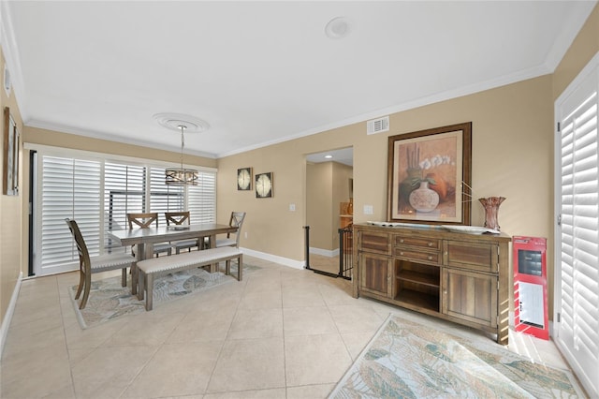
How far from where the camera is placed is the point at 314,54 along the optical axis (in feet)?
6.46

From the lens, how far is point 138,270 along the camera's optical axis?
9.35ft

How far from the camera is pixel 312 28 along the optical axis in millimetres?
1674

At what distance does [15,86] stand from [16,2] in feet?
5.06

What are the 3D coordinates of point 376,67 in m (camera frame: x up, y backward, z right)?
(1.27, -2.17, 0.75)

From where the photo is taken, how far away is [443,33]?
67.7 inches

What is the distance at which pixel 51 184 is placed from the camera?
360 cm

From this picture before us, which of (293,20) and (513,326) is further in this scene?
(513,326)

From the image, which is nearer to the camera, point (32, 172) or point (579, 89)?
point (579, 89)

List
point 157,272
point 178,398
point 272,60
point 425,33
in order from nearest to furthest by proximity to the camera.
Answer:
point 178,398 < point 425,33 < point 272,60 < point 157,272

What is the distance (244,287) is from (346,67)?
2.96 metres

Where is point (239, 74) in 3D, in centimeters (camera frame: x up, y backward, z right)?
(126, -227, -61)

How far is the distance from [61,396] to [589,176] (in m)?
3.61

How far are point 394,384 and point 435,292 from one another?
1485 mm

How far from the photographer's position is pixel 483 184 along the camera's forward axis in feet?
7.73

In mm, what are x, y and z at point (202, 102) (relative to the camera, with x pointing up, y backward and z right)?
(1246, -2889, -1246)

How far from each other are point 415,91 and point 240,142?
11.1 ft

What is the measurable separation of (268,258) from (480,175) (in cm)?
371

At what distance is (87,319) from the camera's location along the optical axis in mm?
2266

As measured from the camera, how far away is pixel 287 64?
210cm

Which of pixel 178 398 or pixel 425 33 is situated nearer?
pixel 178 398

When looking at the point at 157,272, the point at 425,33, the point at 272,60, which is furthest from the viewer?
the point at 157,272

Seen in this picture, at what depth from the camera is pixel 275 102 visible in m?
2.91
